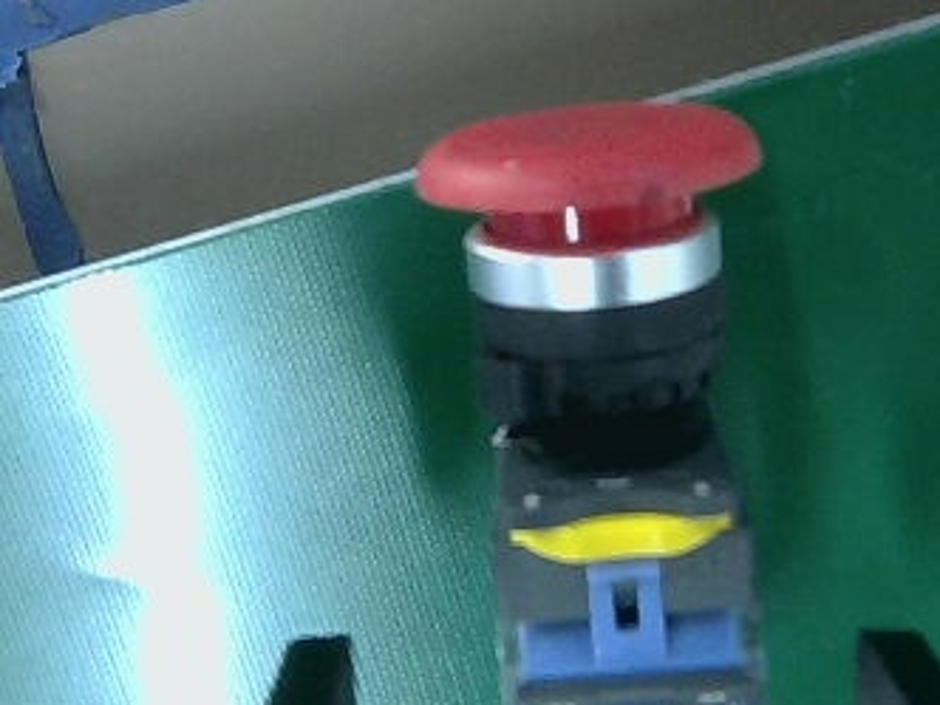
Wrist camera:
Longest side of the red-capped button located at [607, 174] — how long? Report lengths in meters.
0.040 m
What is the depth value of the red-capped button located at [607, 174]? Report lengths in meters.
0.148 m
